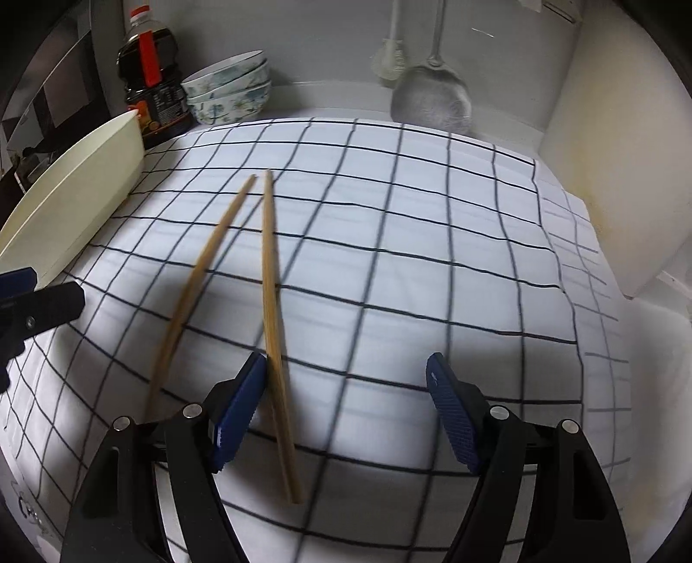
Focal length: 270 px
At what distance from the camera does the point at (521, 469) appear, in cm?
4.7 cm
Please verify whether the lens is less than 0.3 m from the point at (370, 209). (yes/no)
yes
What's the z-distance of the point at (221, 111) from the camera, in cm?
23.9 cm
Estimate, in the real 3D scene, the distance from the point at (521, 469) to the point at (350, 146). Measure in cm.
25.4 cm
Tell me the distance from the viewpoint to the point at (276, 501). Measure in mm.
87 mm
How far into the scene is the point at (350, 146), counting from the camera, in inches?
8.6 in
